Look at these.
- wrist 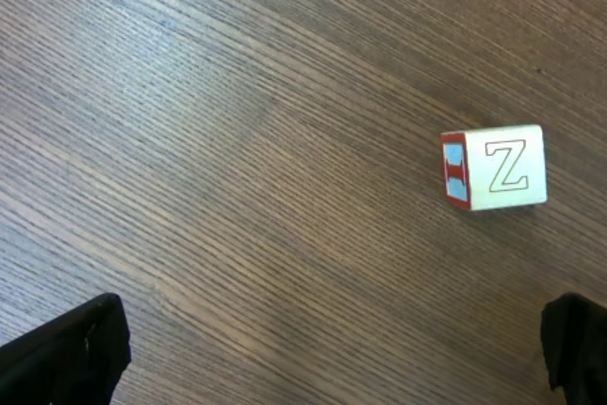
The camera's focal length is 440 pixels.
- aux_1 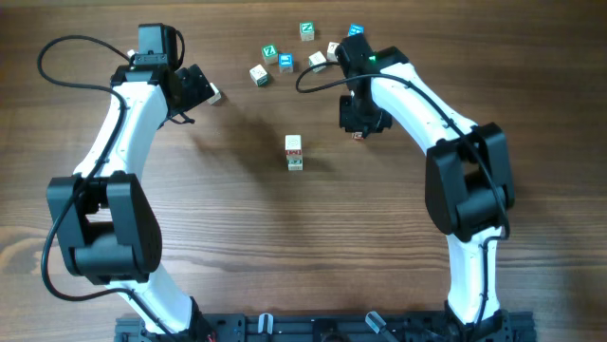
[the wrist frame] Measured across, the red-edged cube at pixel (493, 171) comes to 3.9 cm.
